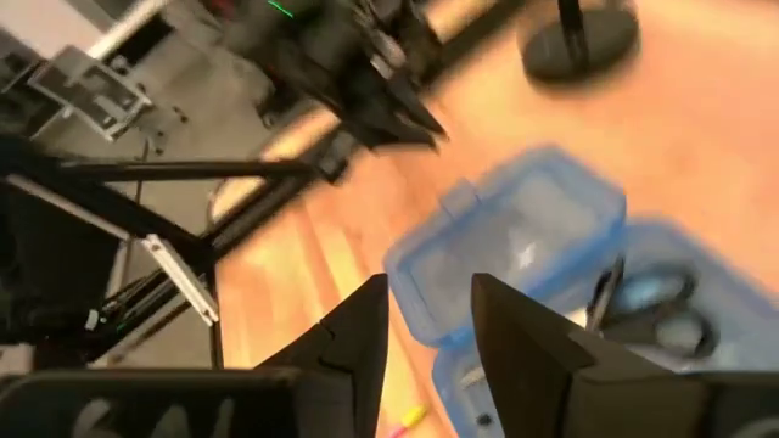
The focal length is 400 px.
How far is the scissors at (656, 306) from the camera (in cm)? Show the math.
Real size ≈ 6.3 cm
Edges: (647, 344), (668, 262)
Size in the image = √((668 - 647)² + (344 - 262)²) = 85 px
Distance = focal length · real size / size in the image = 400 · 6.3 / 85 = 29.6 cm
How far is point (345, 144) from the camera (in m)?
0.412
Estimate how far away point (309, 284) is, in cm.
48.3
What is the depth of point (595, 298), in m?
0.302
